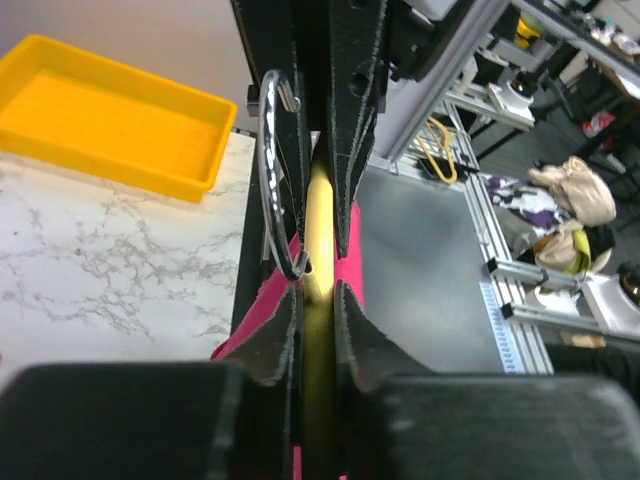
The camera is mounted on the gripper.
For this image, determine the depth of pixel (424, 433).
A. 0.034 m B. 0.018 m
A.

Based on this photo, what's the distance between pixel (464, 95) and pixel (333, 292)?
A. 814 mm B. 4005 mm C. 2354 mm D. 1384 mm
D.

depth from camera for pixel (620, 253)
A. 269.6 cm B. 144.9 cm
A.

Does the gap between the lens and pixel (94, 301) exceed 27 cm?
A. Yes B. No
A.

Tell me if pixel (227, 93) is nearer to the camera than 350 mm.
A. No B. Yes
A.

